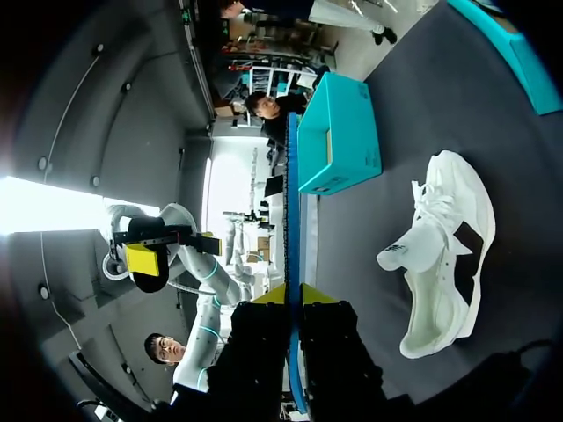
**please estimate depth for the shoe at [444, 255]
Reply in plain English.**
The shoe at [444, 255] sits about 0.15 meters away.

**please estimate depth for the spot at pixel [182, 341]
Reply in plain English.**
The spot at pixel [182, 341] sits about 3.61 meters away.

**please estimate depth for the spot at pixel [157, 163]
Reply in plain English.**
The spot at pixel [157, 163] sits about 3.07 meters away.

**please estimate depth for the spot at pixel [427, 89]
Reply in plain English.**
The spot at pixel [427, 89] sits about 0.22 meters away.

**please estimate depth for the spot at pixel [287, 106]
Reply in plain English.**
The spot at pixel [287, 106] sits about 1.40 meters away.

**please estimate depth for the spot at pixel [181, 315]
Reply in plain English.**
The spot at pixel [181, 315] sits about 3.99 meters away.

**Distance of the shoe at [444, 255] relative to the spot at pixel [427, 89]? Reply in plain English.**
Looks like 0.31 meters.

**Check which of the spot at pixel [259, 163] and the spot at pixel [364, 201] is farther from the camera. Reply in plain English.**
That would be the spot at pixel [259, 163].

